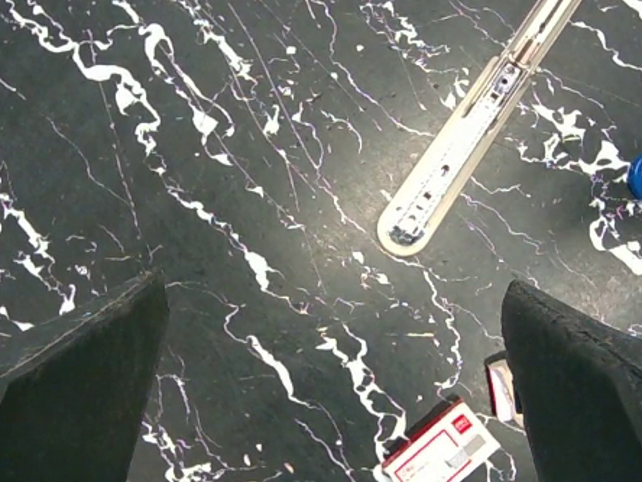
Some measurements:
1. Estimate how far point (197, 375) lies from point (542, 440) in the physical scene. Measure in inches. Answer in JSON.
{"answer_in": 12.1}
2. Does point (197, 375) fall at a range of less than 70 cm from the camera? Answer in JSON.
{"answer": true}
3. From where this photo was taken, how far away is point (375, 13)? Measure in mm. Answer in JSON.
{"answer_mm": 396}
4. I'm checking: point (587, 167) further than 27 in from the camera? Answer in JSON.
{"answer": false}
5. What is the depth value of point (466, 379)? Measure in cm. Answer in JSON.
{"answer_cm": 37.5}
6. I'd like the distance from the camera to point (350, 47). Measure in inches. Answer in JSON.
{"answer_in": 15.6}
